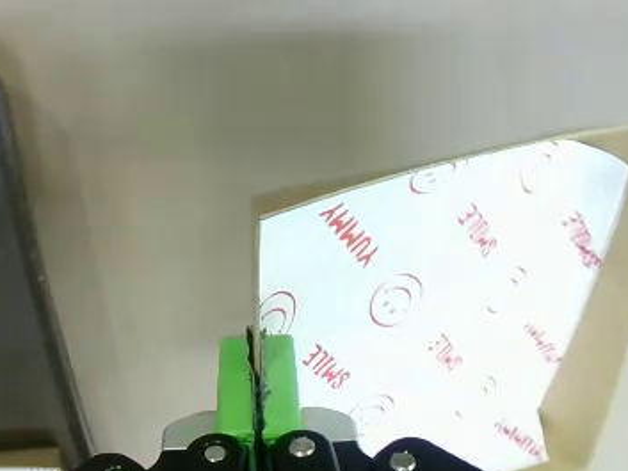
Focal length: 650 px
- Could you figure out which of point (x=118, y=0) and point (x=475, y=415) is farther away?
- point (x=475, y=415)
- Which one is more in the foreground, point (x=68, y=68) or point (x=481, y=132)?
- point (x=68, y=68)
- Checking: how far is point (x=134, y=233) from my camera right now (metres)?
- around 0.291 m
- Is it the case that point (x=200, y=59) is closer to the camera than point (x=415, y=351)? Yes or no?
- yes
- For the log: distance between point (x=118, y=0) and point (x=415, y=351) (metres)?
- around 0.214 m
